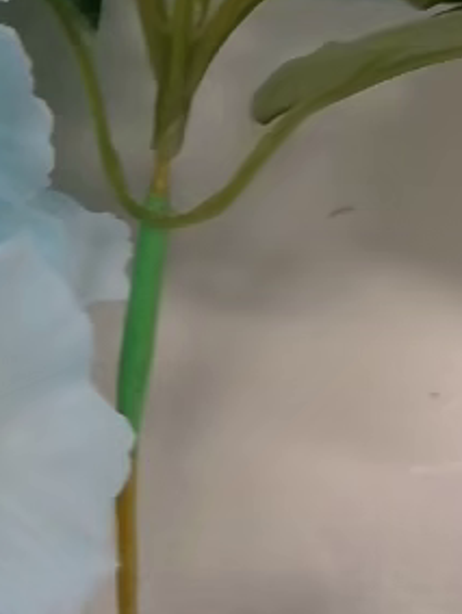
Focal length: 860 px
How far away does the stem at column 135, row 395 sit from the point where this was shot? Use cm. 13.3 cm
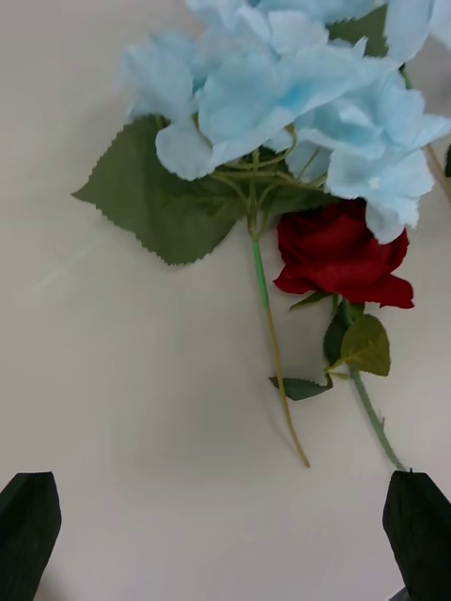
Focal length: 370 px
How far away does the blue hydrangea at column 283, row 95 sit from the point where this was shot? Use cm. 13.8 cm
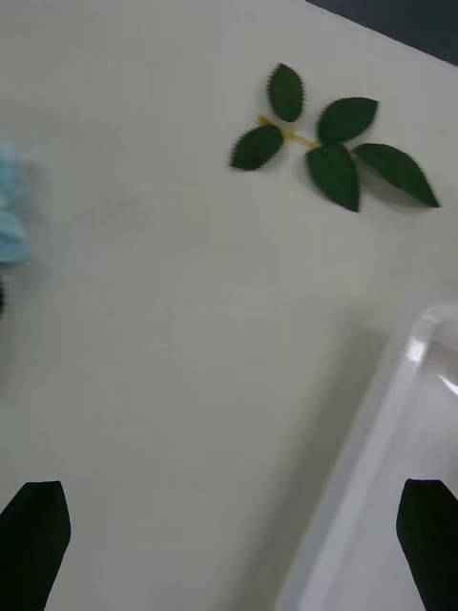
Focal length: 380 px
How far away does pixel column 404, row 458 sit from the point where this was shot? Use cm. 24.1 cm
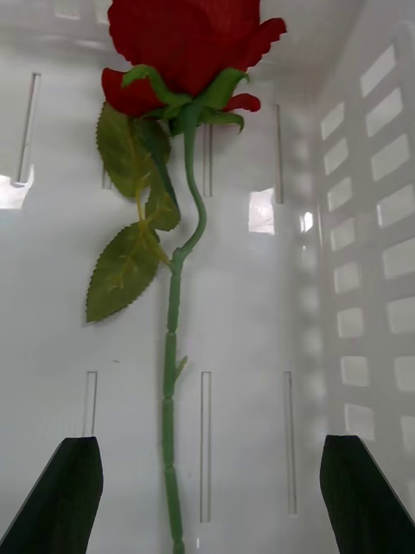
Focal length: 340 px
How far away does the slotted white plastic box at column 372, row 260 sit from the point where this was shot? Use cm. 17.8 cm
